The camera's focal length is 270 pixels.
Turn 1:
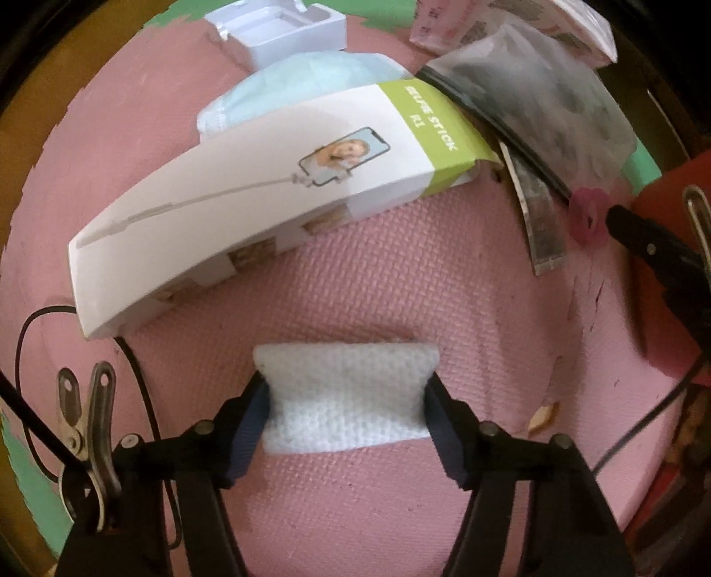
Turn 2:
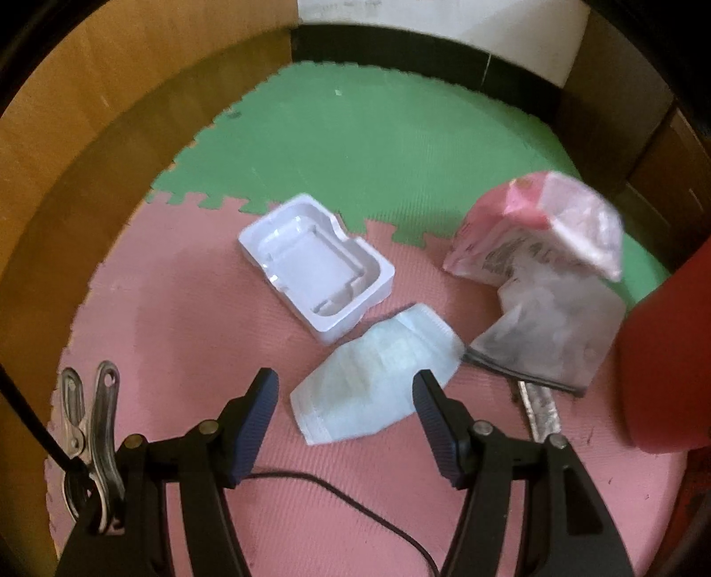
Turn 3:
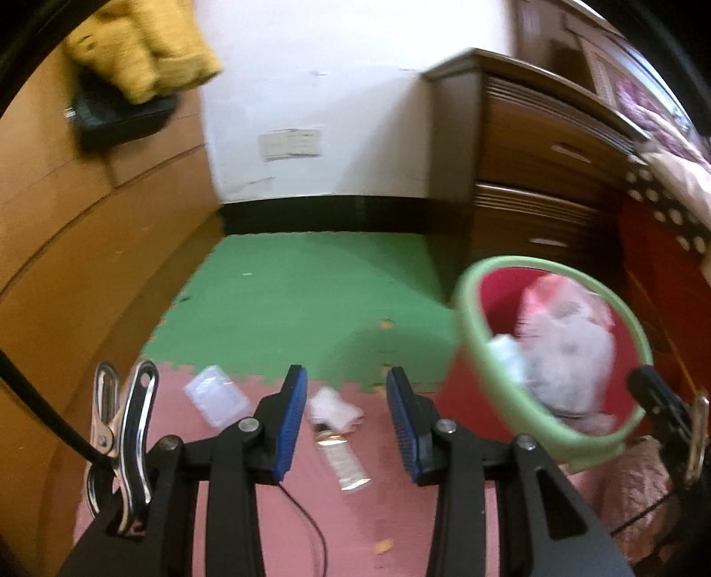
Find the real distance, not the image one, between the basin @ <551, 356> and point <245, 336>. 20.8 inches
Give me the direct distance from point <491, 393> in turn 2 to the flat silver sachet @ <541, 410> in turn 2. 2.2 inches
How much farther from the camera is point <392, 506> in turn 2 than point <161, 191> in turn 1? 2.8 inches
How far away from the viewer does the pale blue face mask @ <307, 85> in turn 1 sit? 4.2 inches
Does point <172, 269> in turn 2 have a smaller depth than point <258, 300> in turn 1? No
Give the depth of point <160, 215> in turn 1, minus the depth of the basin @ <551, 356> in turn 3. -4.1 inches
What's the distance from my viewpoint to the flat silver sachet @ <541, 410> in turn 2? 6.9 inches
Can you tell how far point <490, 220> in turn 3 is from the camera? 16.5 inches
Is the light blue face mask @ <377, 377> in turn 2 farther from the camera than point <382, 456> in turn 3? No
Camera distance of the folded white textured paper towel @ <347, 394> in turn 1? 4.0 inches
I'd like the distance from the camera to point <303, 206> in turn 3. 32.4 inches
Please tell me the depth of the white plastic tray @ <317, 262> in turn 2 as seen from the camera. 9.0 inches
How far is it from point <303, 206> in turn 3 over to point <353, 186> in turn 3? 6.8 inches
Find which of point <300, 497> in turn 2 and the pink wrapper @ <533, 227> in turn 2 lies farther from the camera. Point <300, 497> in turn 2
